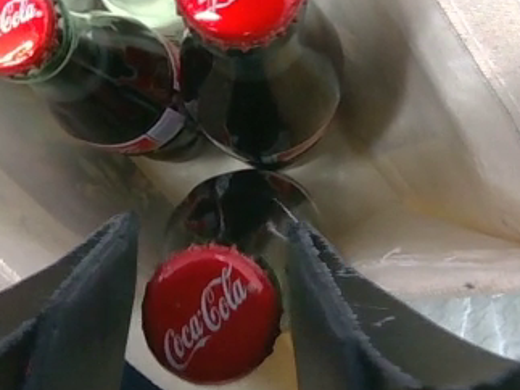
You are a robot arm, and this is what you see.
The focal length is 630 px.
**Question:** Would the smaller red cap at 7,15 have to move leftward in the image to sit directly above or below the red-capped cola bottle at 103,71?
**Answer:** no

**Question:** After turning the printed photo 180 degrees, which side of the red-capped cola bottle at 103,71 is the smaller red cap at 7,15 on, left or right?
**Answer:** right

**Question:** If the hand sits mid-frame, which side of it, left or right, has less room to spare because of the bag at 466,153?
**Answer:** right

